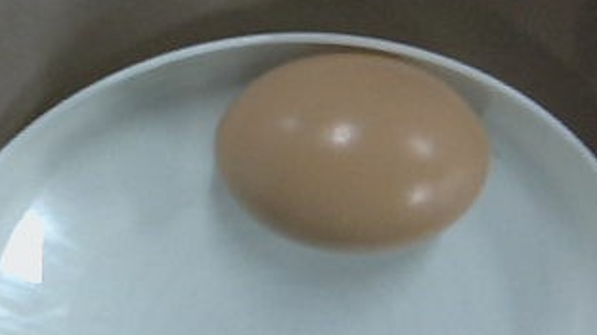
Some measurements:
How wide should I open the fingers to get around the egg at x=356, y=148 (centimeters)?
5.6 cm

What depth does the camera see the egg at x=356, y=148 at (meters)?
0.175 m

